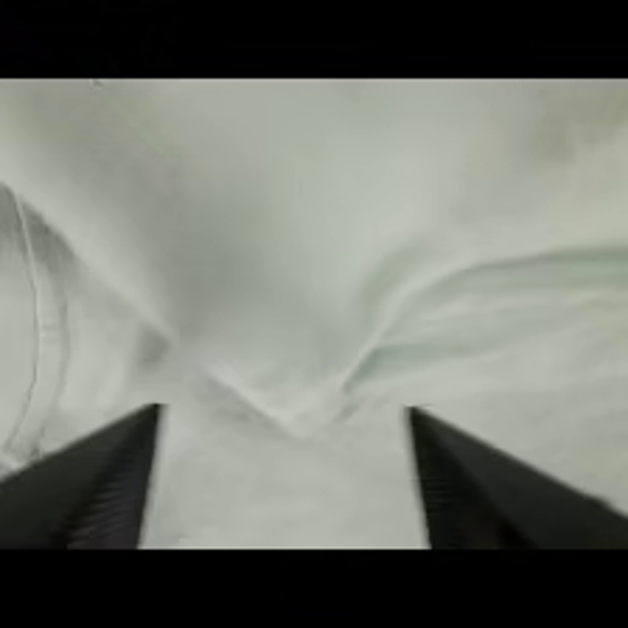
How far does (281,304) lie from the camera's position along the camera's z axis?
0.21 meters

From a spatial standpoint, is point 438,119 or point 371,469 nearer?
point 438,119

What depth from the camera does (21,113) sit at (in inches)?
6.59

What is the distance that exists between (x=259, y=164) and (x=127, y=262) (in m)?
0.05

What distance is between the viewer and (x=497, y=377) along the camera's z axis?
23.1 cm

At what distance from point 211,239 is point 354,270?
4.3 centimetres

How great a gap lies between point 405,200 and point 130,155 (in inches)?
2.96

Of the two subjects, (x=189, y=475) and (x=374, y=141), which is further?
(x=189, y=475)

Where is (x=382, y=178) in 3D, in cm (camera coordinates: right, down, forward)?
(2.4, -4.0, 18.3)

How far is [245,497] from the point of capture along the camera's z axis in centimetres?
26.3

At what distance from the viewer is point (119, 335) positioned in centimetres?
21.1

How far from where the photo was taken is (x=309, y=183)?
18.3 centimetres

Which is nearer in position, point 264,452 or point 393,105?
point 393,105

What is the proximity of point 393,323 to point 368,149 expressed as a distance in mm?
60

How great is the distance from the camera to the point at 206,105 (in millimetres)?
169

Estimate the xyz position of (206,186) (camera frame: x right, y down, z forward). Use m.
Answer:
(-0.023, -0.037, 0.182)

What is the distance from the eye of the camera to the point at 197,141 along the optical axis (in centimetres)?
17.4

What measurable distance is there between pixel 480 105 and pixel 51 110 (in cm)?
10.8

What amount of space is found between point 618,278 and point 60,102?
16.8 cm

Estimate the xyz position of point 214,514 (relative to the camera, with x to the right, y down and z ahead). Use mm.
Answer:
(-31, 76, 269)

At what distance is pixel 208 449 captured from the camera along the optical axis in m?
0.24
